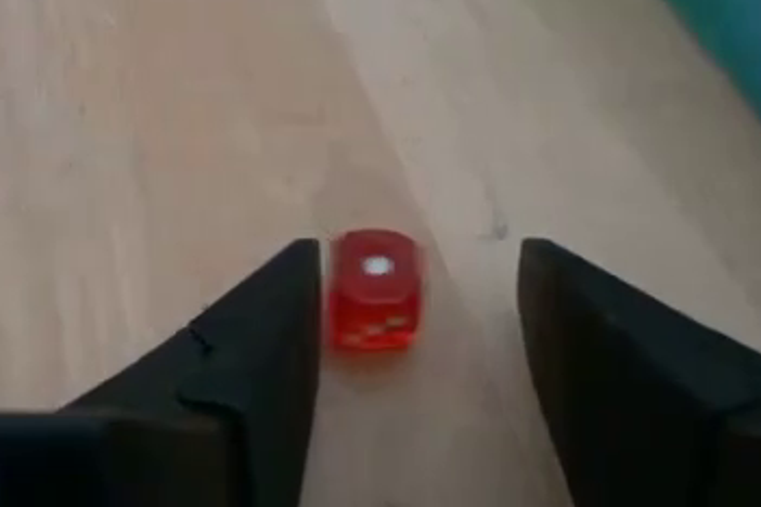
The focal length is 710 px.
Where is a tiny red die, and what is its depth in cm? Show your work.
Pixel: (378, 256)
Edge pixels: (375, 230), (375, 349)
Size in the image = 349 − 230 = 119 px
Physical size ≈ 1.8 cm
Distance = focal length × physical size ÷ size in the image = 710 × 1.8 ÷ 119 = 10.7 cm
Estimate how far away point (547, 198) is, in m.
0.131
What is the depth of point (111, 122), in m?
0.138
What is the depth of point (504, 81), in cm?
15.2
